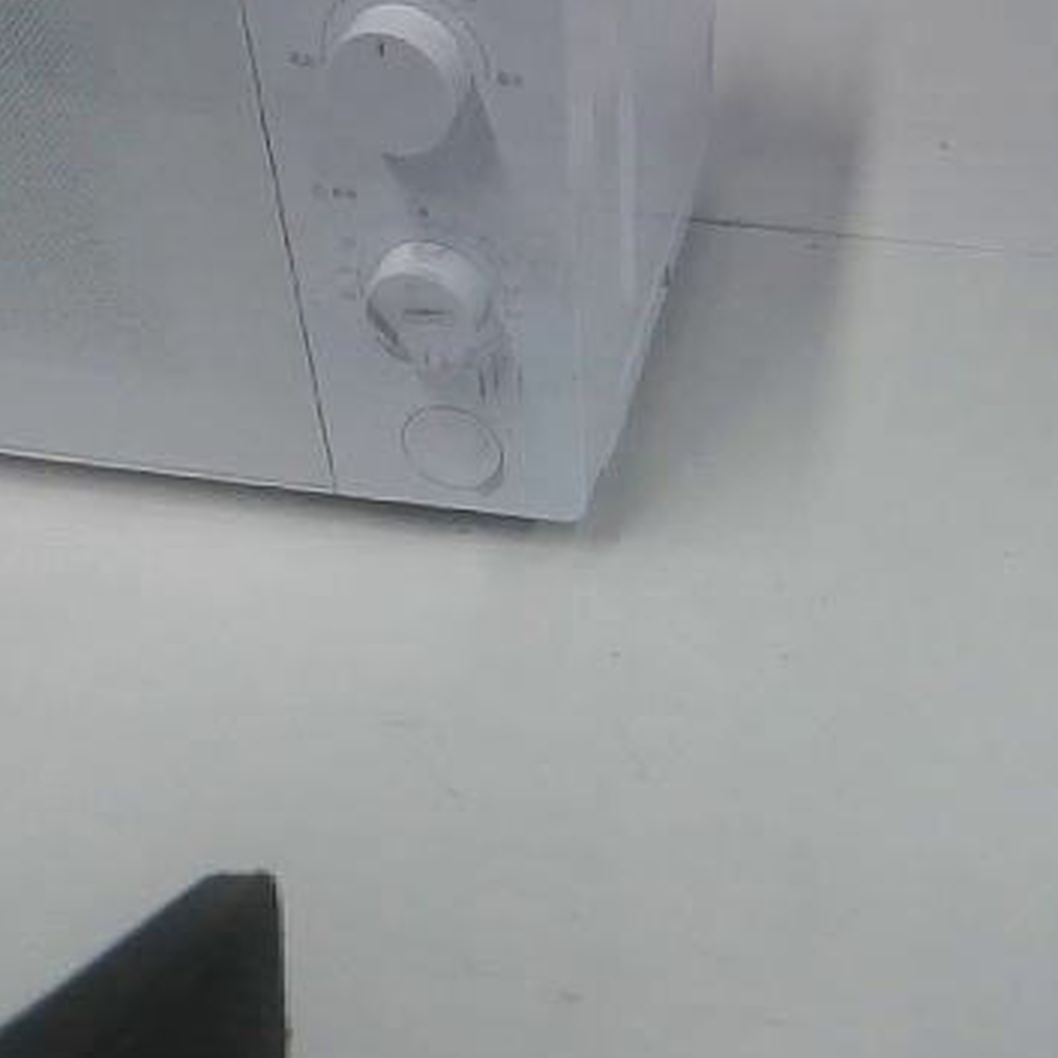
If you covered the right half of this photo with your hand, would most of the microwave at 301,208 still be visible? yes
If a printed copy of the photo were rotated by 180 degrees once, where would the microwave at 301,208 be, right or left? right
